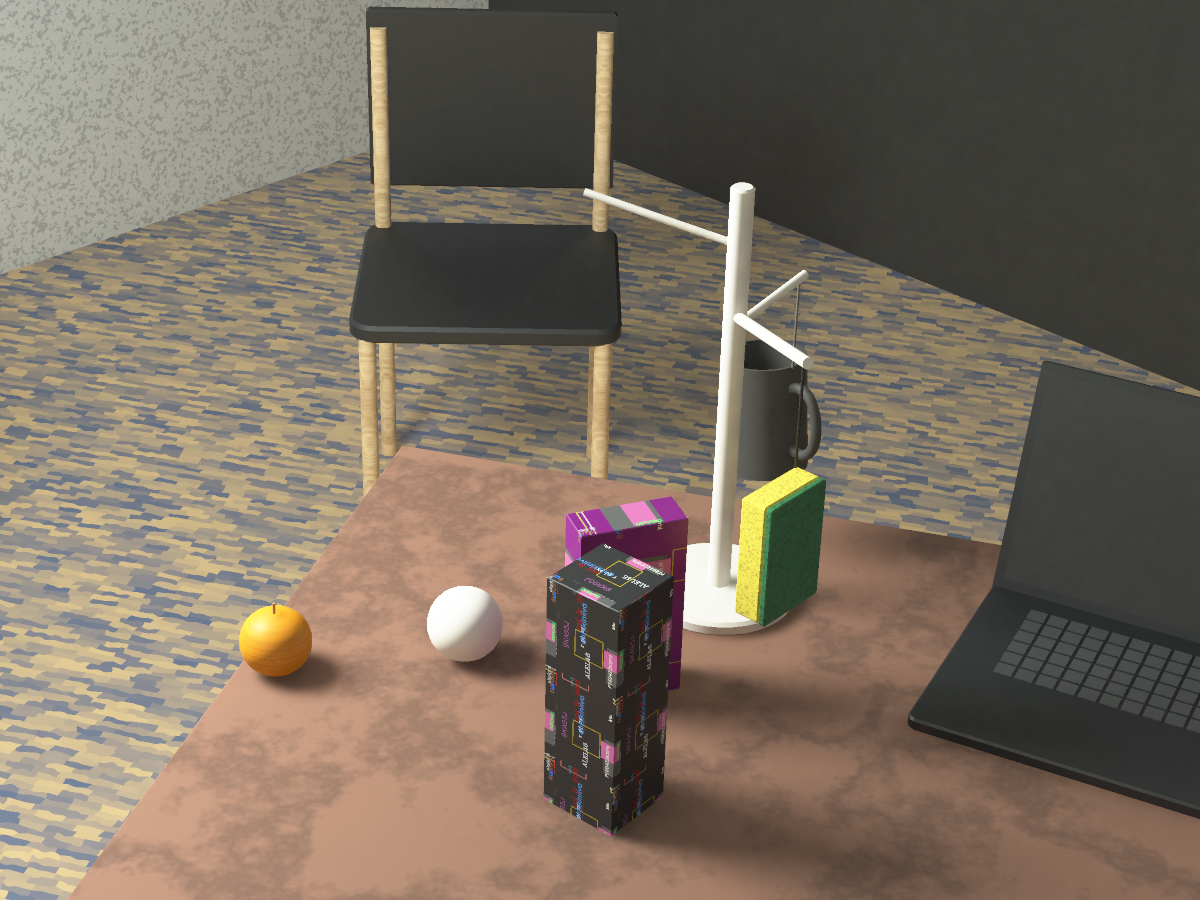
wondering how long the sponge located at column 780, row 545 is
Report lengths in m. Digits only.
0.12
To pick up the box located at column 606, row 687, how wide is it across (m)? Digits only.
0.10
What's the actual width across the ball located at column 464, row 623 (m)? Digits only.
0.07
